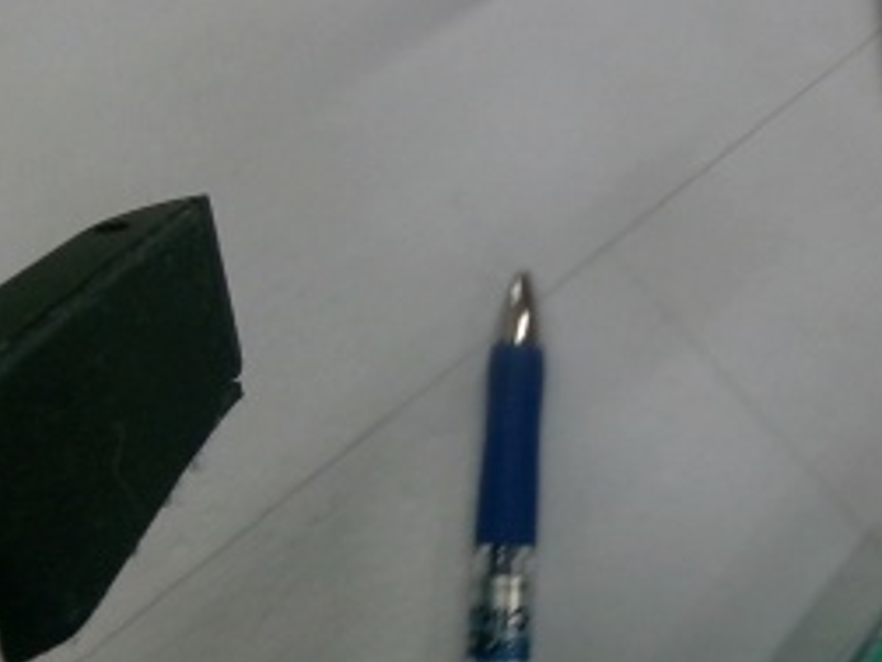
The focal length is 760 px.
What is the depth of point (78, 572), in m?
0.064
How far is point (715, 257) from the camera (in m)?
0.171
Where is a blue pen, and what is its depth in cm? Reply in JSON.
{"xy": [512, 422], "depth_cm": 14.5}
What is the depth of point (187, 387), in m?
0.078
